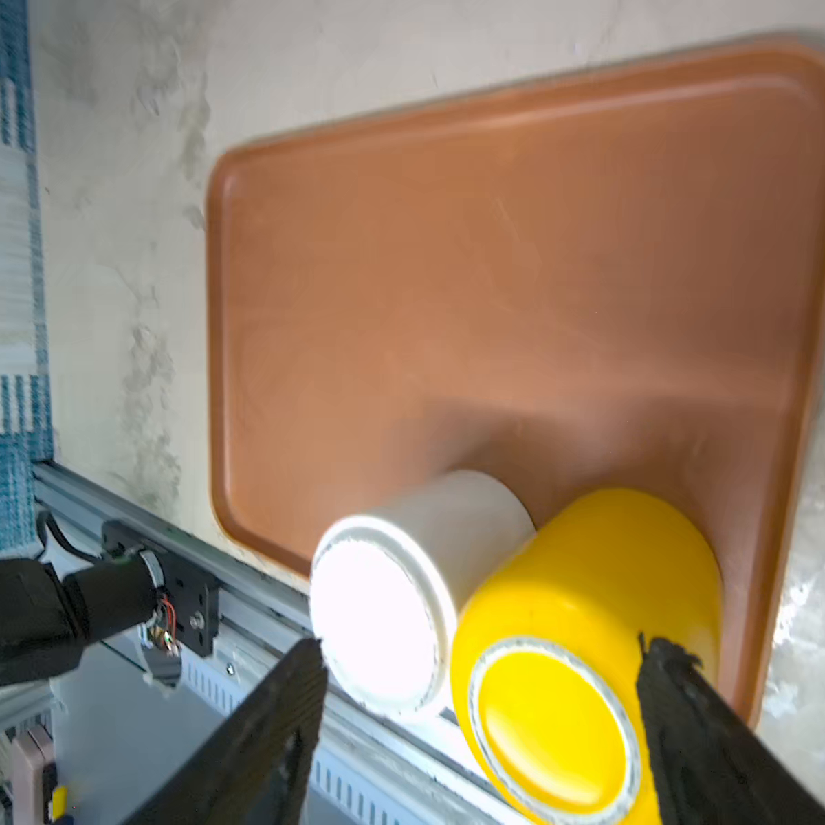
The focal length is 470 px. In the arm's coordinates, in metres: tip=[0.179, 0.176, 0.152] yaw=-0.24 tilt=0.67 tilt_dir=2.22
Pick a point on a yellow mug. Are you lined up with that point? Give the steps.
Yellow mug: at (616, 574)
Going straight down, the gripper lands at: (563, 581)
Gap right in the image ≈ 0.011 m
Gap up in the image ≈ 0.000 m
Image right, in the arm's axes = (cos(yaw), sin(yaw)) = (cos(-0.24), sin(-0.24)) = (0.971, -0.238)
Image up, in the arm's axes = (-sin(yaw), cos(yaw)) = (0.238, 0.971)
Move = gap right · image right + gap up · image up = 0.011 · (0.971, -0.238) + 0.000 · (0.238, 0.971) = (0.011, -0.003) m
New position = tip + move = (0.179, 0.176) + (0.011, -0.003) = (0.190, 0.173) m
Distance to move = √(0.011² + (-0.003)²) = 0.011 m
Lined up (within 0.02 m)? 0.011 < 0.02, so yes
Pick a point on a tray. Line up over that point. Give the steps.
Tray: at (520, 282)
Going straight down, the gripper lands at: (563, 581)
Gap right in the image ≈ -0.056 m
Gap up in the image ≈ 0.099 m
Image right, in the arm's axes = (cos(yaw), sin(yaw)) = (cos(-0.24), sin(-0.24)) = (0.971, -0.238)
Image up, in the arm's axes = (-sin(yaw), cos(yaw)) = (0.238, 0.971)
Move = gap right · image right + gap up · image up = -0.056 · (0.971, -0.238) + 0.099 · (0.238, 0.971) = (-0.031, 0.109) m
New position = tip + move = (0.179, 0.176) + (-0.031, 0.109) = (0.148, 0.285) m
Distance to move = √((-0.031)² + 0.109²) = 0.113 m
Lined up already (within 0.02 m)? 0.113 ≥ 0.02, so no
